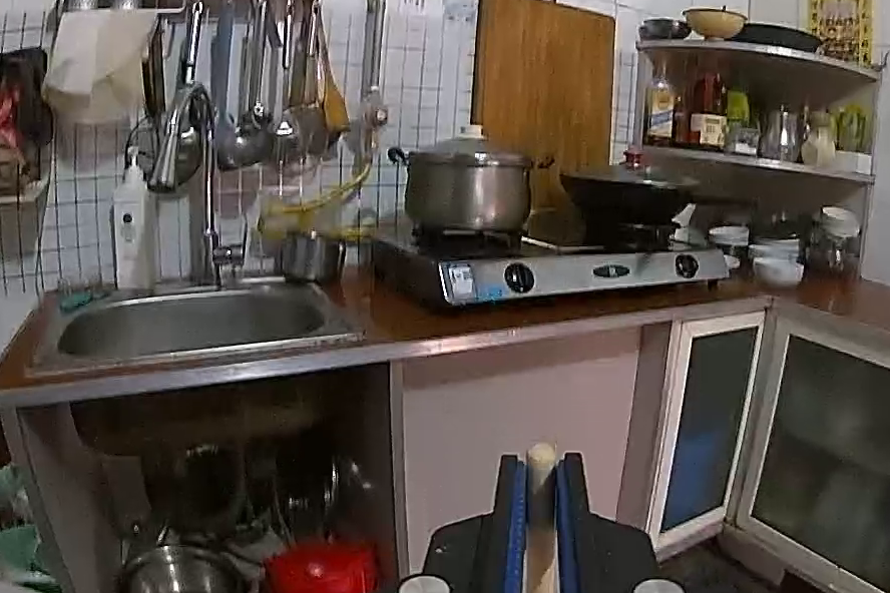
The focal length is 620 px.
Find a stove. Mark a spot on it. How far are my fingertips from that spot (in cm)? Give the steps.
Where the fingertips would meet: at (537, 484), depth ≈ 13.1 cm
Stove: at (447, 269), depth ≈ 99.1 cm
Forward = object depth − fingertip depth = 99.1 − 13.1 = 86.0 cm
Right of the fingertips ≈ -14.7 cm
Down from the fingertips ≈ -12.0 cm
Total distance = √(forward² + right² + down²) = √(86.0² + (-14.7)² + (-12.0)²) = 88.1 cm
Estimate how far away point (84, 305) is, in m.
0.928
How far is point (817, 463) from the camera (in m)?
1.352
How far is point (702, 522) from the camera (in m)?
1.484
